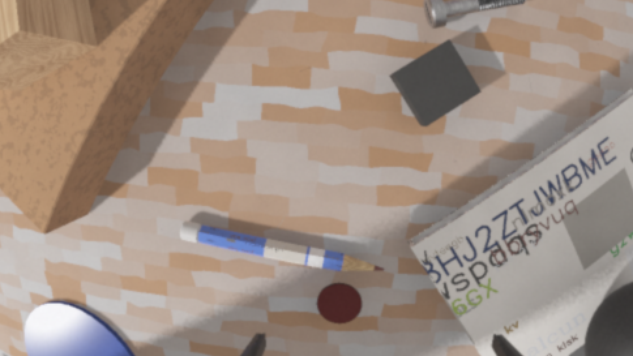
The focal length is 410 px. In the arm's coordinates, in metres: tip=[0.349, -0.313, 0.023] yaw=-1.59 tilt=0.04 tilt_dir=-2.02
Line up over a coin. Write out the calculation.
Coin: pixel (339, 303)
Where the gripper would land: (371, 285)
Offset right in the image: about -0.016 m
Offset up in the image: about -0.008 m
Image right, in the arm's axes = (cos(yaw), sin(yaw)) = (cos(-1.59), sin(-1.59)) = (-0.019, -1.000)
Image up, in the arm's axes = (-sin(yaw), cos(yaw)) = (1.000, -0.019)
Move = offset right * image right + offset up * image up = -0.016 * (-0.019, -1.000) + (-0.008) * (1.000, -0.019) = (-0.008, 0.016) m
Target = tip + move = (0.349, -0.313) + (-0.008, 0.016) = (0.341, -0.297) m
Distance to move = sqrt((-0.008)^2 + 0.016^2) = 0.018 m
Lined up before moving (within 0.02 m)? 0.018 < 0.02, so yes
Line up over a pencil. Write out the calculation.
Pencil: pixel (273, 248)
Where the gripper would land: (371, 285)
Offset right in the image: about -0.046 m
Offset up in the image: about 0.022 m
Image right, in the arm's axes = (cos(yaw), sin(yaw)) = (cos(-1.59), sin(-1.59)) = (-0.019, -1.000)
Image up, in the arm's axes = (-sin(yaw), cos(yaw)) = (1.000, -0.019)
Move = offset right * image right + offset up * image up = -0.046 * (-0.019, -1.000) + 0.022 * (1.000, -0.019) = (0.023, 0.046) m
Target = tip + move = (0.349, -0.313) + (0.023, 0.046) = (0.372, -0.267) m
Distance to move = sqrt(0.023^2 + 0.046^2) = 0.051 m
Lined up before moving (within 0.02 m)? 0.051 >= 0.02, so no
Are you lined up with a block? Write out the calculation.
Block: pixel (435, 84)
Where the gripper would land: (371, 285)
Offset right in the image: about 0.023 m
Offset up in the image: about 0.097 m
Image right, in the arm's axes = (cos(yaw), sin(yaw)) = (cos(-1.59), sin(-1.59)) = (-0.019, -1.000)
Image up, in the arm's axes = (-sin(yaw), cos(yaw)) = (1.000, -0.019)
Move = offset right * image right + offset up * image up = 0.023 * (-0.019, -1.000) + 0.097 * (1.000, -0.019) = (0.097, -0.025) m
Target = tip + move = (0.349, -0.313) + (0.097, -0.025) = (0.446, -0.338) m
Distance to move = sqrt(0.097^2 + (-0.025)^2) = 0.100 m
Lined up (within 0.02 m)? 0.100 >= 0.02, so no
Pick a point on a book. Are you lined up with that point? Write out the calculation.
Book: pixel (567, 251)
Where the gripper would land: (371, 285)
Offset right in the image: about 0.099 m
Offset up in the image: about 0.020 m
Image right, in the arm's axes = (cos(yaw), sin(yaw)) = (cos(-1.59), sin(-1.59)) = (-0.019, -1.000)
Image up, in the arm's axes = (-sin(yaw), cos(yaw)) = (1.000, -0.019)
Move = offset right * image right + offset up * image up = 0.099 * (-0.019, -1.000) + 0.020 * (1.000, -0.019) = (0.018, -0.099) m
Target = tip + move = (0.349, -0.313) + (0.018, -0.099) = (0.367, -0.412) m
Distance to move = sqrt(0.018^2 + (-0.099)^2) = 0.101 m
Lined up (within 0.02 m)? 0.101 >= 0.02, so no
